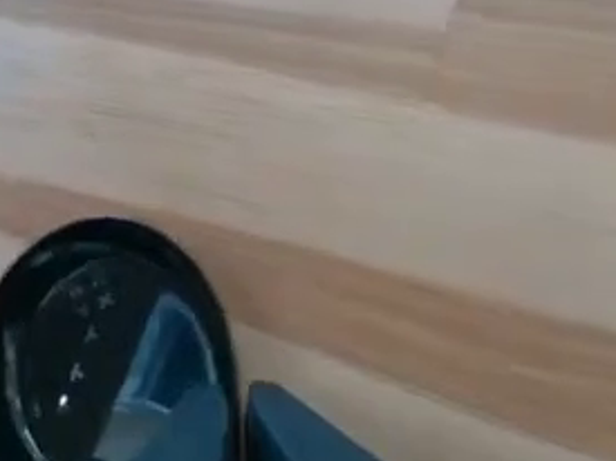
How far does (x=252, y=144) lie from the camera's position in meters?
0.126

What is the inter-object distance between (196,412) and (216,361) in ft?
0.073

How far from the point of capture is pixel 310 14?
131 millimetres

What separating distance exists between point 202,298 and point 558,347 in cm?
5.2

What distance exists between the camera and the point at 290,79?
12.8 centimetres

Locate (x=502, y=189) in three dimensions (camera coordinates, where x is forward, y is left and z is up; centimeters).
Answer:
(11.6, -2.8, 0.6)

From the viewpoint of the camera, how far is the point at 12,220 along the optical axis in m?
0.132

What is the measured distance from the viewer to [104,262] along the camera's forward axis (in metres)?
0.121

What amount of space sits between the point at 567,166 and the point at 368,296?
0.034m

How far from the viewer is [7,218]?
0.132 meters

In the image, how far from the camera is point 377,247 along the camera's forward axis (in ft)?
0.384

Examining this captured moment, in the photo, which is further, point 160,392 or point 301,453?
point 160,392

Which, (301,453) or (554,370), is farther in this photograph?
(554,370)

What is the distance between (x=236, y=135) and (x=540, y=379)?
62mm

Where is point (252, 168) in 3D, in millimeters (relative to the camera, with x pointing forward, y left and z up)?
(125, 10, 10)

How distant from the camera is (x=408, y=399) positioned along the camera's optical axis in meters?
0.109

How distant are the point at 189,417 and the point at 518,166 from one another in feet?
0.205

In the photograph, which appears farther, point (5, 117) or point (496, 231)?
point (5, 117)

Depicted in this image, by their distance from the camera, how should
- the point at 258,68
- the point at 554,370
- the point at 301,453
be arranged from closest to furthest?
the point at 301,453 → the point at 554,370 → the point at 258,68

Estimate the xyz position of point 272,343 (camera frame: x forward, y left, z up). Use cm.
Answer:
(11.6, 0.6, -1.8)

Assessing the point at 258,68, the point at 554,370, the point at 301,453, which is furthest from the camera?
the point at 258,68

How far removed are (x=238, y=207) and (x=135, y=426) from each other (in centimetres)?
4.0

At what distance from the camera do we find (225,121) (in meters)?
0.129
